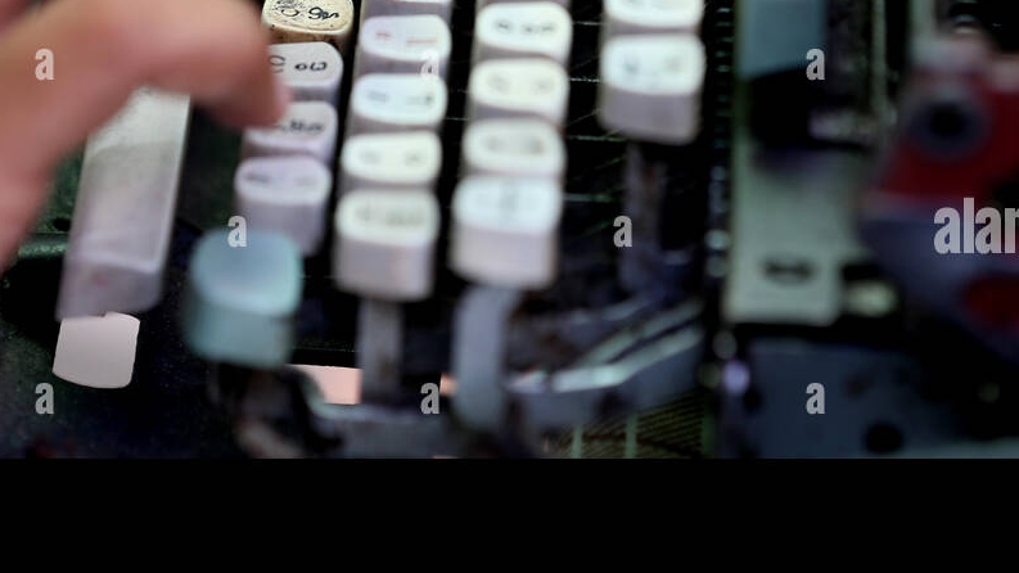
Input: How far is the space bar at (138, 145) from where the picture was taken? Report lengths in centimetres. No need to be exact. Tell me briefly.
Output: It's roughly 54 cm from the lens.
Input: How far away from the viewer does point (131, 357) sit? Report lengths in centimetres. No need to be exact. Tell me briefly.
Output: 56 cm from the camera.
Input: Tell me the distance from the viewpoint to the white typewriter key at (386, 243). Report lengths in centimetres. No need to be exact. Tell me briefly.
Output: About 49 cm from the camera.
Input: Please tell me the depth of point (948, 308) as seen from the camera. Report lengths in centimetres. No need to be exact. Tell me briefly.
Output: 47 cm or so.
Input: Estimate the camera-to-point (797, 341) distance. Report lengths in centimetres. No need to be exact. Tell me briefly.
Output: Around 48 cm.
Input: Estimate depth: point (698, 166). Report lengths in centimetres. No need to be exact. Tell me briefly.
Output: It's roughly 53 cm from the lens.
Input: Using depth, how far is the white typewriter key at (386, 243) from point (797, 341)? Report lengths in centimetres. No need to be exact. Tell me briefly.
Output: ~7 cm
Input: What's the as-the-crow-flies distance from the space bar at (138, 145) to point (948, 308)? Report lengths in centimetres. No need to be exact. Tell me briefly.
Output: Looks like 16 cm.
